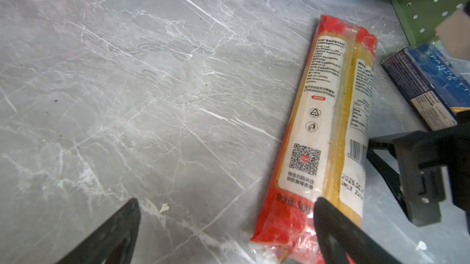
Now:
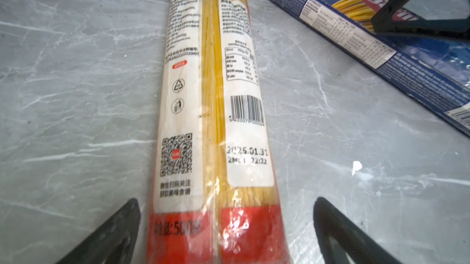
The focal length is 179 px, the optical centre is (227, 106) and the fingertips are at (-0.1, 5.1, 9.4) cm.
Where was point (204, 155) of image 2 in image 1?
[326, 170]
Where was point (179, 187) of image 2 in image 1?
[304, 181]
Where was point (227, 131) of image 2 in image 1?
[345, 162]
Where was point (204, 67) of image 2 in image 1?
[336, 109]
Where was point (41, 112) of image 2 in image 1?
[213, 82]
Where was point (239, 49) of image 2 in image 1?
[364, 107]
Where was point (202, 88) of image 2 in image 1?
[332, 123]
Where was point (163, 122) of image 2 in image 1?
[296, 132]
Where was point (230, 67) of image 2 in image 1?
[355, 118]
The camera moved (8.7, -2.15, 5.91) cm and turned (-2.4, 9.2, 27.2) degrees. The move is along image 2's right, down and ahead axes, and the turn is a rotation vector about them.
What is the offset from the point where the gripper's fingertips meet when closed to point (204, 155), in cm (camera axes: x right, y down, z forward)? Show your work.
Same point in image 1: (326, 170)
Lens distortion: small
Corrected for the turn = (326, 170) rotated by (2.4, -9.2, -27.2) degrees = (306, 116)
Disparity in x = 306 - 204 = 102 px
Pixels from centre = 306 - 227 = 79 px
Depth = (focal length * move right - pixels from centre * move ahead) / disparity = (179 * 8.7 - 79 * 5.91) / 102 = (1557.3 - 466.89) / 102 = 1090.41 / 102 = 10.7 cm
Right of the camera ≈ -1.4 cm
Down from the camera ≈ 2.7 cm
From the fingertips = (right, down, depth) - fingertips = (-1.4, 2.7, 10.7) - (-0.1, 5.1, 9.4) = (-1.3, -2.4, 1.3) cm
Is that point where the fingertips would close? no
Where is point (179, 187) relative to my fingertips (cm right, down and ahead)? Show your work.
Same point in image 1: (304, 181)
Lens distortion: small
Corrected for the turn = (304, 181) rotated by (2.4, -9.2, -27.2) degrees = (294, 135)
Disparity in x = 294 - 179 = 115 px
Pixels from centre = 294 - 227 = 67 px
Depth = (focal length * move right - pixels from centre * move ahead) / disparity = (179 * 8.7 - 67 * 5.91) / 115 = (1557.3 - 395.97) / 115 = 1161.33 / 115 = 10.1 cm
Right of the camera ≈ -2.7 cm
Down from the camera ≈ 4.3 cm
From the fingertips = (right, down, depth) - fingertips = (-2.7, 4.3, 10.1) - (-0.1, 5.1, 9.4) = (-2.6, -0.8, 0.7) cm
Is that point where the fingertips would close? maybe
